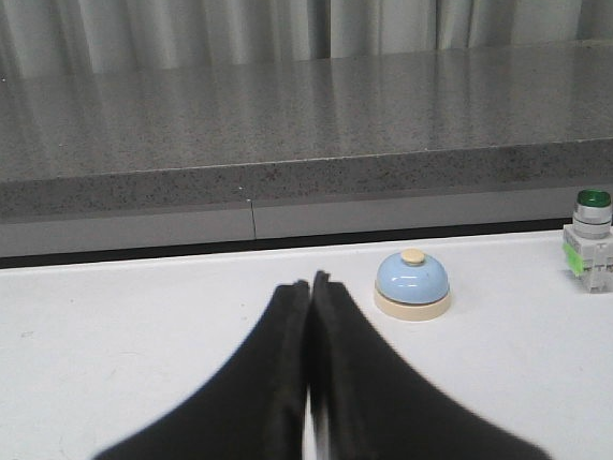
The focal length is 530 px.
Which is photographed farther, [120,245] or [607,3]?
[607,3]

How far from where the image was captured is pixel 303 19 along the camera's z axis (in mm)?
979

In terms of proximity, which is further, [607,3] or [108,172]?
[607,3]

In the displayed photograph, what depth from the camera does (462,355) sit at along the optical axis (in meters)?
0.381

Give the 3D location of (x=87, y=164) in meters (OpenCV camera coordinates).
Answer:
(-0.214, -0.064, 0.519)

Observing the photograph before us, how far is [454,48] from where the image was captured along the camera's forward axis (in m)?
1.015

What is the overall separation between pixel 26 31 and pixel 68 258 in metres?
0.672

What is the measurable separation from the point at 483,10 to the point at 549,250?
67.2 cm

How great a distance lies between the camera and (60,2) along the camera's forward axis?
0.994 m

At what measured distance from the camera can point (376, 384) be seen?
0.242ft

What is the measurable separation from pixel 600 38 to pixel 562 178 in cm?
73.8

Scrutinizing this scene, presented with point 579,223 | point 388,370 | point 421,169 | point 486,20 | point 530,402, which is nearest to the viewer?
point 388,370

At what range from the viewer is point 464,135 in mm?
520

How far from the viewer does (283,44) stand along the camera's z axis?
40.14 inches

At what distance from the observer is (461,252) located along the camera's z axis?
0.505 meters

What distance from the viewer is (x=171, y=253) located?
539mm

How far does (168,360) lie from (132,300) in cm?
9.3

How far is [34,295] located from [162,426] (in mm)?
475

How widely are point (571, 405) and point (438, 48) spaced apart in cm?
83.9

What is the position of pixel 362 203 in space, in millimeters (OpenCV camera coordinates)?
(54, -26, 514)

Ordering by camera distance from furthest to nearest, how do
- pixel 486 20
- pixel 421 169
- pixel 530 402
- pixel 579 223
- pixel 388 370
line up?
1. pixel 486 20
2. pixel 421 169
3. pixel 579 223
4. pixel 530 402
5. pixel 388 370

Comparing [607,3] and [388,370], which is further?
[607,3]

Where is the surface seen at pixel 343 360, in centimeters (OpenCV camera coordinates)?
(0.5, 2.0, 8.1)
